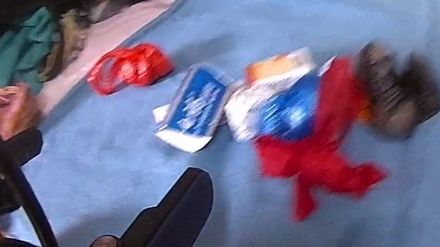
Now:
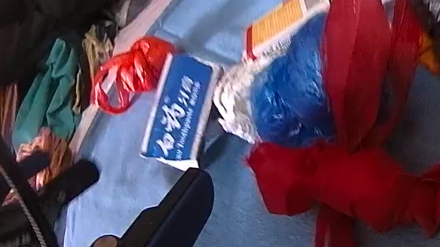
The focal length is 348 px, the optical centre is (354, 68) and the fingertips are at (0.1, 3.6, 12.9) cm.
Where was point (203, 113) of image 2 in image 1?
[218, 109]
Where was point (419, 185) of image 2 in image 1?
[354, 173]
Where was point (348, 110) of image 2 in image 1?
[324, 129]
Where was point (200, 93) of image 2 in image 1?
[218, 96]
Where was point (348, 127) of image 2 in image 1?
[320, 137]
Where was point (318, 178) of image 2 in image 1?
[301, 160]
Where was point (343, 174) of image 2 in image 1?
[314, 160]
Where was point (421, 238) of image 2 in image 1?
[352, 201]
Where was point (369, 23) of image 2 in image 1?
[344, 87]
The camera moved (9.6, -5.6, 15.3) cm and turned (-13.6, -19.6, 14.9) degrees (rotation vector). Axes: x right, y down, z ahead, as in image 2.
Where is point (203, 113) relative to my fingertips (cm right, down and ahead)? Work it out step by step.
Match in image 1: (218, 109)
Lens distortion: significant, but it mostly cancels in the depth
Corrected for the turn = (218, 109) rotated by (13.6, 19.6, -14.9) degrees = (347, 43)
Parallax in x = 347 - 203 = 144 px
Pixels from centre = 347 - 354 = -7 px
Depth = (focal length × move right - pixels from centre × move ahead) / parallax = (348 × 9.6 - (-7) × 15.3) / 144 = (3340.8 - (-107.1)) / 144 = 3447.9 / 144 = 23.9 cm
Right of the camera ≈ -11.3 cm
Down from the camera ≈ 3.4 cm
From the fingertips = (right, down, depth) - fingertips = (-11.3, 3.4, 23.9) - (0.1, 3.6, 12.9) = (-11.4, -0.2, 11.0) cm
Between the fingers? no
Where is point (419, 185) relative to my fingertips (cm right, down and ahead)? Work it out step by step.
Match in image 1: (354, 173)
Lens distortion: small
Corrected for the turn = (354, 173) rotated by (13.6, 19.6, -14.9) degrees = (492, 72)
Parallax in y = 72 - 185 = -113 px
Pixels from centre = 72 - 68 = 4 px
Depth = (focal length × move down - pixels from centre × move ahead) / parallax = (348 × (-5.6) - 4 × 15.3) / (-113) = (-1948.8 - 61.2) / (-113) = -2010 / (-113) = 17.8 cm
Right of the camera ≈ 3.5 cm
Down from the camera ≈ 6.4 cm
From the fingertips = (right, down, depth) - fingertips = (3.5, 6.4, 17.8) - (0.1, 3.6, 12.9) = (3.4, 2.8, 4.9) cm
Between the fingers? no
